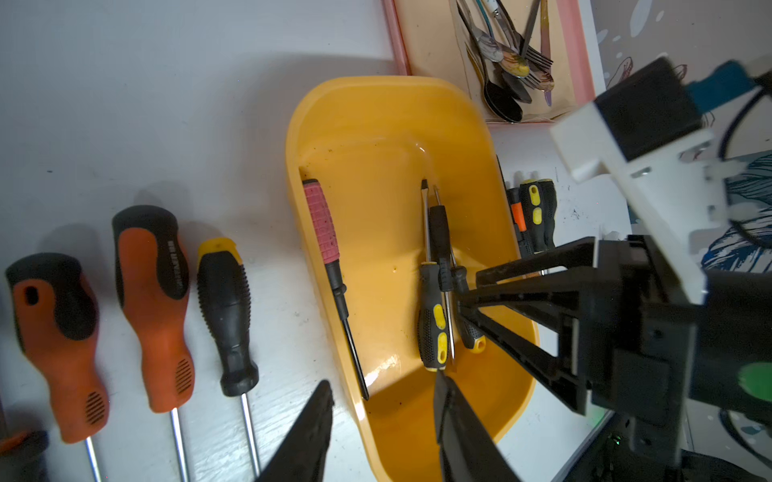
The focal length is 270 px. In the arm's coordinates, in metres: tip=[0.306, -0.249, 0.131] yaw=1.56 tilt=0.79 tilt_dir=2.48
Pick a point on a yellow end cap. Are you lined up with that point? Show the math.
Yellow end cap: pixel (218, 245)
Going straight down, the gripper lands at: (331, 352)
Offset right in the image ≈ -0.054 m
Offset up in the image ≈ 0.053 m
Image right, in the arm's axes = (cos(yaw), sin(yaw)) = (cos(1.56), sin(1.56)) = (0.011, 1.000)
Image up, in the arm's axes = (-sin(yaw), cos(yaw)) = (-1.000, 0.011)
Move = offset right × image right + offset up × image up = -0.054 × (0.011, 1.000) + 0.053 × (-1.000, 0.011) = (-0.054, -0.053) m
New position = tip + move = (0.306, -0.249) + (-0.054, -0.053) = (0.252, -0.302) m
Length of the move = √((-0.054)² + (-0.053)²) = 0.076 m
Lined up (within 0.02 m)? 0.076 ≥ 0.02, so no
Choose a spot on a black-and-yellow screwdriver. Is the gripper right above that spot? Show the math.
Black-and-yellow screwdriver: pixel (432, 323)
Going straight down, the gripper lands at: (331, 352)
Offset right in the image ≈ 0.100 m
Offset up in the image ≈ -0.001 m
Image right, in the arm's axes = (cos(yaw), sin(yaw)) = (cos(1.56), sin(1.56)) = (0.011, 1.000)
Image up, in the arm's axes = (-sin(yaw), cos(yaw)) = (-1.000, 0.011)
Move = offset right × image right + offset up × image up = 0.100 × (0.011, 1.000) + (-0.001) × (-1.000, 0.011) = (0.002, 0.100) m
New position = tip + move = (0.306, -0.249) + (0.002, 0.100) = (0.308, -0.149) m
Length of the move = √(0.002² + 0.100²) = 0.100 m
Lined up (within 0.02 m)? 0.100 ≥ 0.02, so no
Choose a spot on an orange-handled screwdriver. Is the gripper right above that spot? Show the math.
Orange-handled screwdriver: pixel (151, 265)
Going straight down, the gripper lands at: (331, 352)
Offset right in the image ≈ -0.080 m
Offset up in the image ≈ 0.042 m
Image right, in the arm's axes = (cos(yaw), sin(yaw)) = (cos(1.56), sin(1.56)) = (0.011, 1.000)
Image up, in the arm's axes = (-sin(yaw), cos(yaw)) = (-1.000, 0.011)
Move = offset right × image right + offset up × image up = -0.080 × (0.011, 1.000) + 0.042 × (-1.000, 0.011) = (-0.043, -0.080) m
New position = tip + move = (0.306, -0.249) + (-0.043, -0.080) = (0.263, -0.329) m
Length of the move = √((-0.043)² + (-0.080)²) = 0.091 m
Lined up (within 0.02 m)? 0.091 ≥ 0.02, so no
